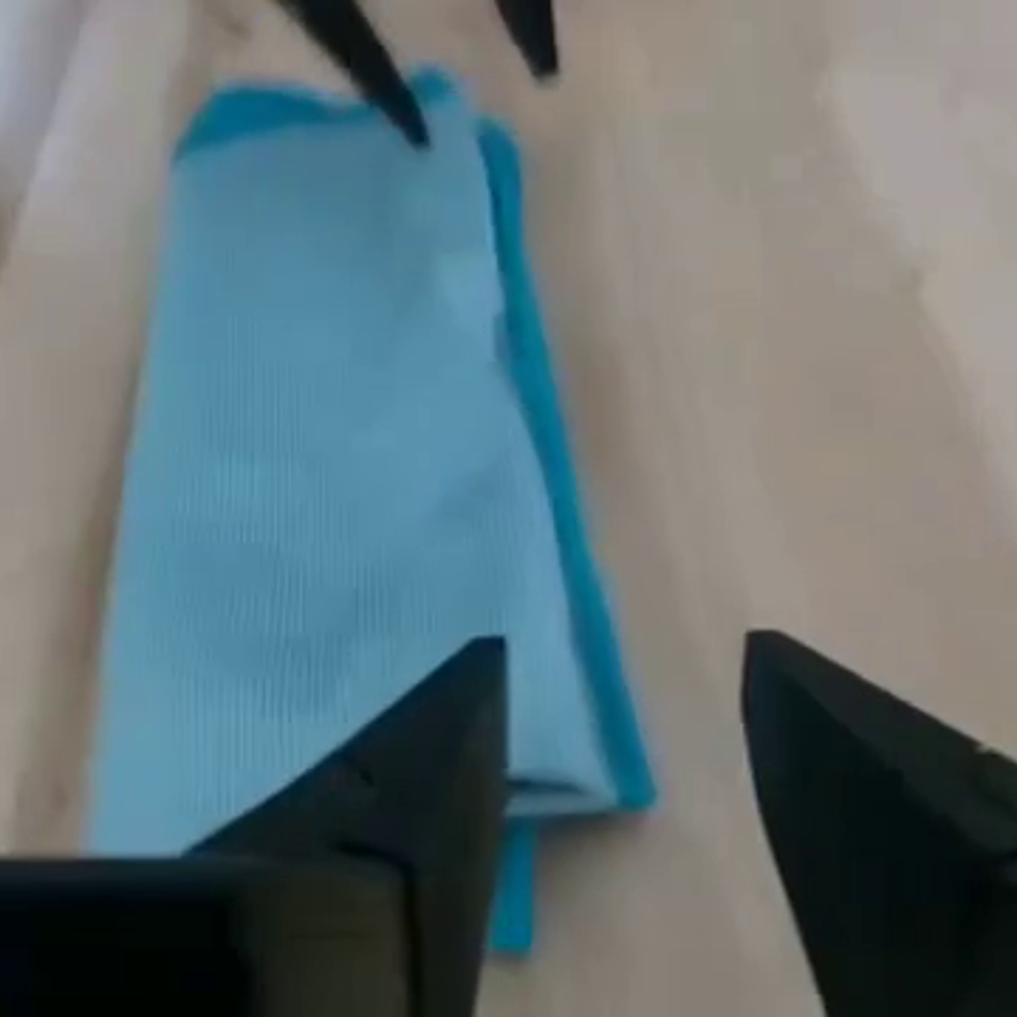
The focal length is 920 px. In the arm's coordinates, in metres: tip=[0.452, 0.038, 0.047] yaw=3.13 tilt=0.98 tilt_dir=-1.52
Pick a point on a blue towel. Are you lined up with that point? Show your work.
Blue towel: at (351, 532)
Spot straight below the gripper: (625, 810)
Offset right in the image ≈ -0.052 m
Offset up in the image ≈ 0.055 m
Image right, in the arm's axes = (cos(yaw), sin(yaw)) = (cos(3.13), sin(3.13)) = (-1.000, 0.012)
Image up, in the arm's axes = (-sin(yaw), cos(yaw)) = (-0.012, -1.000)
Move = offset right · image right + offset up · image up = -0.052 · (-1.000, 0.012) + 0.055 · (-0.012, -1.000) = (0.051, -0.056) m
Target = tip + move = (0.452, 0.038) + (0.051, -0.056) = (0.503, -0.018) m
Length of the move = √(0.051² + (-0.056)²) = 0.076 m
Lined up (within 0.02 m)? 0.076 ≥ 0.02, so no
